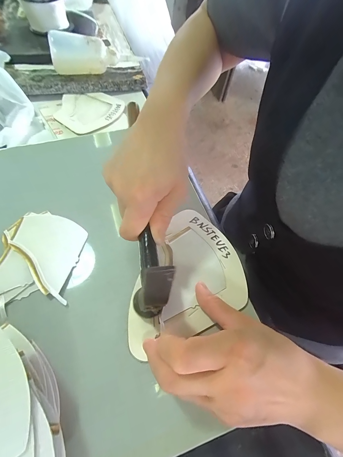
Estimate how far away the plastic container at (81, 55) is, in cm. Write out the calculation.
Endpoints: (50, 52), (106, 52)
True size ≈ 10.8 cm
Apparent size = 106 - 50 = 56 px
Focal length ≈ 230 px
Distance from the camera = focal length · true size / apparent size = 230 · 10.8 / 56 = 44.4 cm
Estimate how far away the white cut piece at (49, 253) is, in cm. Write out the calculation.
Endpoints: (61, 216), (62, 304)
True size ≈ 9.9 cm
Apparent size = √((62 - 61)² + (304 - 216)²) = 88 px
Distance from the camera = focal length · true size / apparent size = 230 · 9.9 / 88 = 25.9 cm
